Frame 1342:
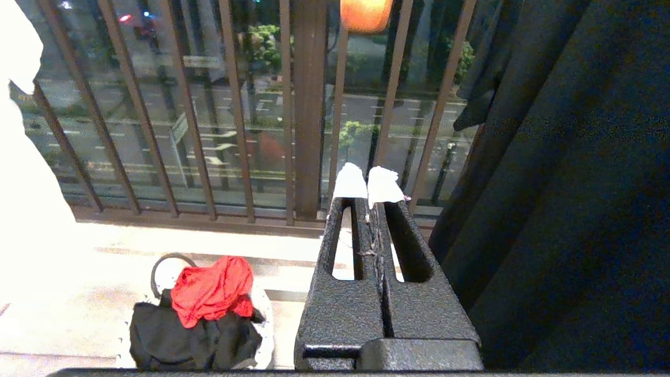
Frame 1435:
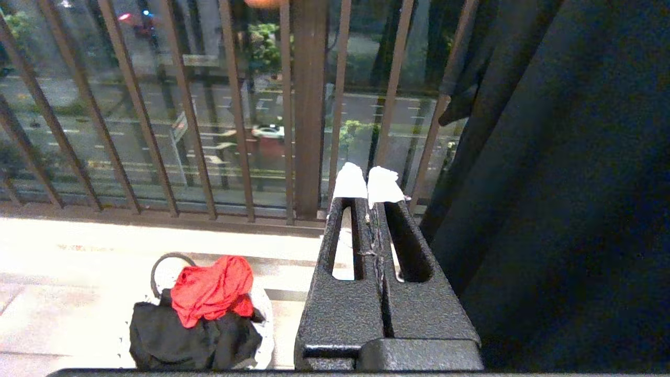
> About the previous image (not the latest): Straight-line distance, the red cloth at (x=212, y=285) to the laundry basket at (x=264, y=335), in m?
about 0.190 metres
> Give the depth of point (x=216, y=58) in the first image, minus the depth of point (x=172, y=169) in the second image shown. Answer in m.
-0.247 metres
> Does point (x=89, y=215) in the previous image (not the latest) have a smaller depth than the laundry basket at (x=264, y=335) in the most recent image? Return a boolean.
false
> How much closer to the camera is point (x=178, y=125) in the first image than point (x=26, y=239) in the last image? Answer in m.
0.175 metres
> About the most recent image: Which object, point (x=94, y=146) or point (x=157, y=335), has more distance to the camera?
point (x=94, y=146)
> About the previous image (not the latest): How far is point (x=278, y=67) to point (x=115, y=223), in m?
about 0.835 metres
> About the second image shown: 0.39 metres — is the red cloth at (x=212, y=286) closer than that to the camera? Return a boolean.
false
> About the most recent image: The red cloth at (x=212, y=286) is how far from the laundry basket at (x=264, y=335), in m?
about 0.186 metres
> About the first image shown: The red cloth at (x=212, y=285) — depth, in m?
about 0.880 metres
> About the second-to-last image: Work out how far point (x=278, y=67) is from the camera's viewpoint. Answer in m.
about 0.843 metres
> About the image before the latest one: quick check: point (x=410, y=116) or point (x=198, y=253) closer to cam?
point (x=410, y=116)
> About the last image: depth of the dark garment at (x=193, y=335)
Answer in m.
about 0.824 metres
